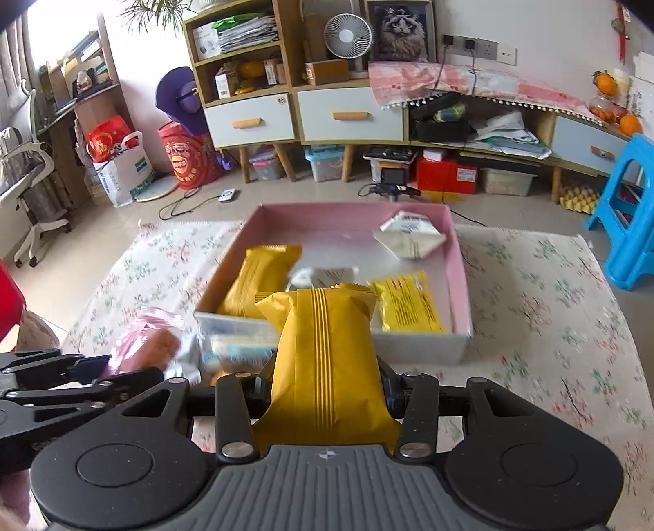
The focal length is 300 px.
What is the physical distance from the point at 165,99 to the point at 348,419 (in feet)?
4.583

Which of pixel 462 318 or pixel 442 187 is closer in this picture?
pixel 462 318

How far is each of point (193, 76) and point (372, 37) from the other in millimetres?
776

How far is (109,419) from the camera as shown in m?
0.056

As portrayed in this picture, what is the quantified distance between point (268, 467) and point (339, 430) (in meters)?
0.040

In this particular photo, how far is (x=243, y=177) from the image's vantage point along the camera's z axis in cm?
132.2

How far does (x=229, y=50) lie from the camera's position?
0.798 meters

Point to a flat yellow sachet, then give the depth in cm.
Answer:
(409,304), 27.5 cm

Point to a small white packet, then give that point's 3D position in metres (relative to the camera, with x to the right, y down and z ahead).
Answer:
[323,276], at (-0.005, -0.011, 0.274)

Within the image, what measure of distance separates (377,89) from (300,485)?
1.052 metres

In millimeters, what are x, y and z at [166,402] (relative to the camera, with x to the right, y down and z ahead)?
(-46, 32, 73)

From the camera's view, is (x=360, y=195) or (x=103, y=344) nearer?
(x=103, y=344)

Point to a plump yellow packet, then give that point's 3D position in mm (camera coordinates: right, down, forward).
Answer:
(325, 351), at (-1, 22, 106)

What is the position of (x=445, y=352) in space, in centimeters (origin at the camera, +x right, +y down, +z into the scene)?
(9.8, 5.3, 23.9)

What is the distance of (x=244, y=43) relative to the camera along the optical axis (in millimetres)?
765

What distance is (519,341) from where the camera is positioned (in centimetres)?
25.8

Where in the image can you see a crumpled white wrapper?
(411, 237)

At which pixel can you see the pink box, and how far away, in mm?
[460,278], 273 mm

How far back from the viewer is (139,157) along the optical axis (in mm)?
1325

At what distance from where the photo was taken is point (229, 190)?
1230 millimetres

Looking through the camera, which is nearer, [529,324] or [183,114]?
[529,324]

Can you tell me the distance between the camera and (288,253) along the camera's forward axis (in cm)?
33.3
